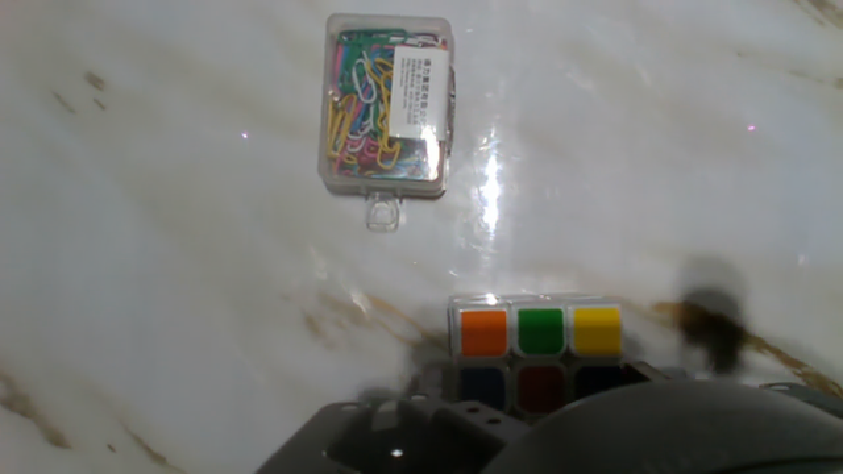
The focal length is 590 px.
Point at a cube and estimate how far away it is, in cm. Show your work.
Position in the image: (538, 345)
Edges: (541, 308), (541, 354)
Size in pixels = 354 - 308 = 46 px
Actual size ≈ 1.4 cm
Depth = focal length * actual size / size in pixels = 590 * 1.4 / 46 = 18.0 cm
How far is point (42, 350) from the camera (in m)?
0.259
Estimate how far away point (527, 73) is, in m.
0.255
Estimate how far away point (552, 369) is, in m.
0.178
